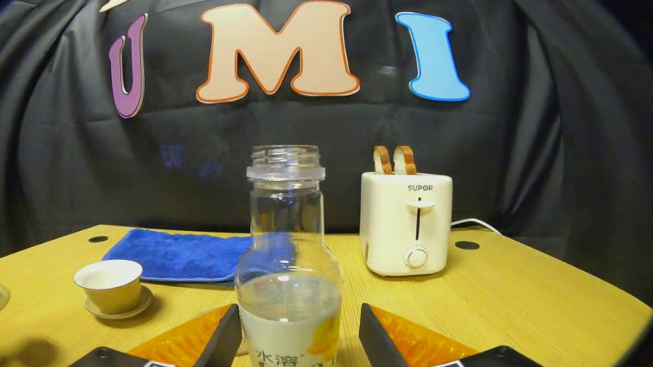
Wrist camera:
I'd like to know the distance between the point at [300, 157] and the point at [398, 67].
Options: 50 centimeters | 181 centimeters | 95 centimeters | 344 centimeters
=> 50 centimeters
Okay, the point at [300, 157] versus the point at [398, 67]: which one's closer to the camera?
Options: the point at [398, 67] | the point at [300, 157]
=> the point at [300, 157]
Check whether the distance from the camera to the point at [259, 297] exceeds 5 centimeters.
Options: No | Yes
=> Yes
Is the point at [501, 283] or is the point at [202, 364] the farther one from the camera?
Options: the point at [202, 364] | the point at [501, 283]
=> the point at [501, 283]
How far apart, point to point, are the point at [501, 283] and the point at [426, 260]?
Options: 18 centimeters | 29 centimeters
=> 18 centimeters
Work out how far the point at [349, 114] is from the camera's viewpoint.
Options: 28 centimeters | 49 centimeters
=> 49 centimeters
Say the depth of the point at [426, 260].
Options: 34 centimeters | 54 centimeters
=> 34 centimeters
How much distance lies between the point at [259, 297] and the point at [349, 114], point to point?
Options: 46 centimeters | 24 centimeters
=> 46 centimeters
